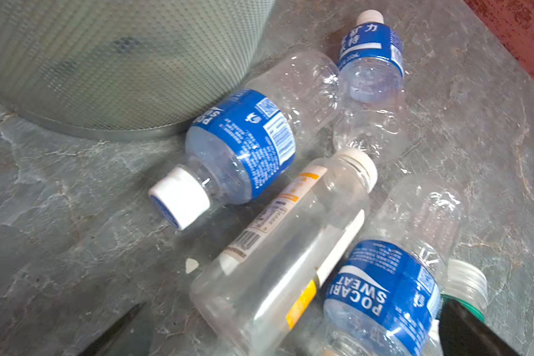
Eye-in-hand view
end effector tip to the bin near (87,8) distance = 5.3 inches.
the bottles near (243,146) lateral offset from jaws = Left 1.2 inches.
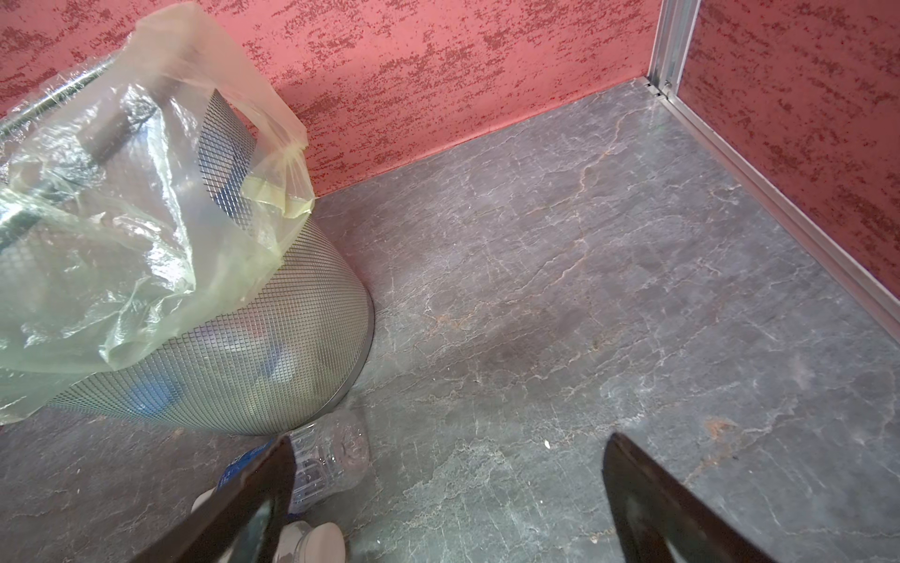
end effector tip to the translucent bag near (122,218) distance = 6.6 inches.
